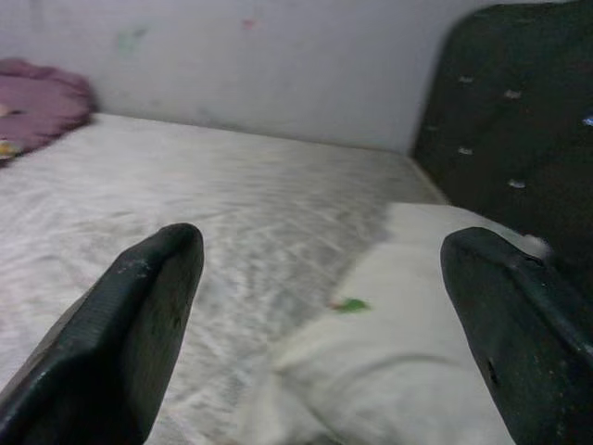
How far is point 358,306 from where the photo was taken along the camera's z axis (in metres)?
0.494

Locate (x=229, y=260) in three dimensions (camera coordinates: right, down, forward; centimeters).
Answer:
(-13.9, 7.6, 75.7)

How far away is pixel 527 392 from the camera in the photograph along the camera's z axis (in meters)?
0.067

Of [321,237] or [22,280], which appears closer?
[22,280]

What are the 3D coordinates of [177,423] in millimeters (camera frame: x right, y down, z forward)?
(-149, 246, 461)

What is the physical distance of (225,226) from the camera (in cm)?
86.1

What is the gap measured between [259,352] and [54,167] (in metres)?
0.806

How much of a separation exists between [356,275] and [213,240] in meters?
0.354

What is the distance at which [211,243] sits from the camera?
799 mm

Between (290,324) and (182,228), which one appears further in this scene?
(290,324)

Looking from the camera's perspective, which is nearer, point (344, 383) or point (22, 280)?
point (344, 383)

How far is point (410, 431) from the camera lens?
1.259 ft

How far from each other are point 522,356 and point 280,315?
0.598 m

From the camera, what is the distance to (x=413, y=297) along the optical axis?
1.619 ft

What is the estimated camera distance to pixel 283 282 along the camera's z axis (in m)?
0.725

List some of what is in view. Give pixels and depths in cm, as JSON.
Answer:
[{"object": "pillow", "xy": [416, 371], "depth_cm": 40.9}]

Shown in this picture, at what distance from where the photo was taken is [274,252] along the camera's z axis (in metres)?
0.803

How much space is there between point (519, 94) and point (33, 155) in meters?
1.270
